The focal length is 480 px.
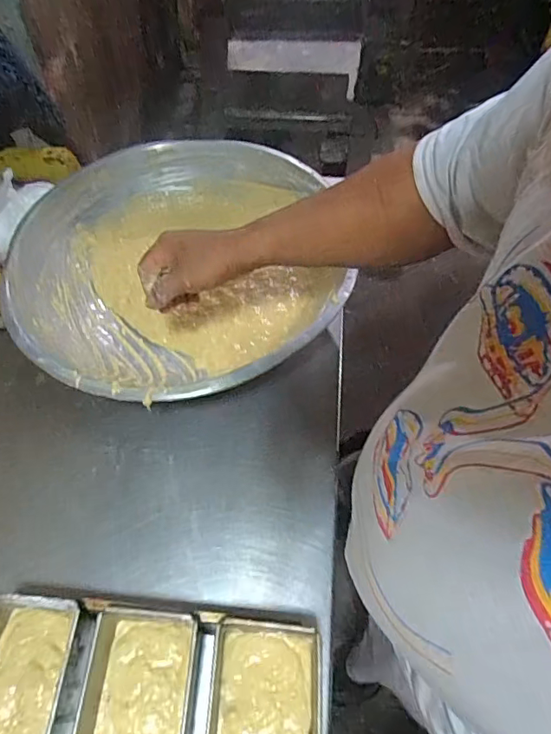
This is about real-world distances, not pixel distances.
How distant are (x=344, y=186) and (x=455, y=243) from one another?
116 mm

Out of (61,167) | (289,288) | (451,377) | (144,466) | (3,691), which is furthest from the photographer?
(61,167)

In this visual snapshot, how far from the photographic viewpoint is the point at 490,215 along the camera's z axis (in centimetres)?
39.6

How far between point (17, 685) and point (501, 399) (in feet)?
1.62

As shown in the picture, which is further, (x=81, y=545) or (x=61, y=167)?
(x=61, y=167)

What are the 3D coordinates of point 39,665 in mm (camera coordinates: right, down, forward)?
(-230, 289, 459)

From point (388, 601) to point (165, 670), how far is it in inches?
9.78

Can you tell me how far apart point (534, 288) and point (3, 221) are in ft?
2.73

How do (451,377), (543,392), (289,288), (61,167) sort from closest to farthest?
(543,392), (451,377), (289,288), (61,167)

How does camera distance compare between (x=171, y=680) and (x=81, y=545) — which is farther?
(x=81, y=545)

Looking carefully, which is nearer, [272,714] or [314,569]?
[272,714]

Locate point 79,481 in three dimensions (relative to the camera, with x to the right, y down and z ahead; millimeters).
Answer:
(-255, 147, 608)

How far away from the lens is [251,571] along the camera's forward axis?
1.818ft

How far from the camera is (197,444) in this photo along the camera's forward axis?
2.096 feet

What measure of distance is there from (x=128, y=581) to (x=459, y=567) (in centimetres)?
39.6

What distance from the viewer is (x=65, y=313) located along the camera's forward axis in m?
0.69

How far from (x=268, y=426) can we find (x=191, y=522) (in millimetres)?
165

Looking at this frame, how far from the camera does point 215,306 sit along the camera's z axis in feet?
2.38

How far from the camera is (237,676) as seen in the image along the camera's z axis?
46.6cm

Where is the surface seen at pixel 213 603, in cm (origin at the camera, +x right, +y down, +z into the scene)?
(-7.0, 25.8, 53.3)

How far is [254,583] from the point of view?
54.7cm

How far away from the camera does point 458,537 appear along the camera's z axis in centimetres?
27.7

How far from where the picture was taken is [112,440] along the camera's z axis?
630 millimetres
